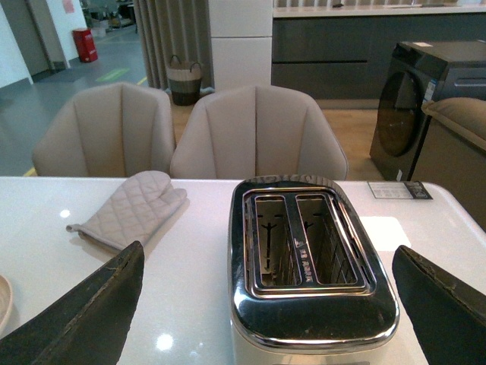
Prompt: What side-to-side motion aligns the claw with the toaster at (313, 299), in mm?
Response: Right: 54 millimeters

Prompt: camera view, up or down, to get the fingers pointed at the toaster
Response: Down

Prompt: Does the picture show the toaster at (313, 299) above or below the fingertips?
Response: Below

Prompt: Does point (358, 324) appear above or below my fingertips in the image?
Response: Below

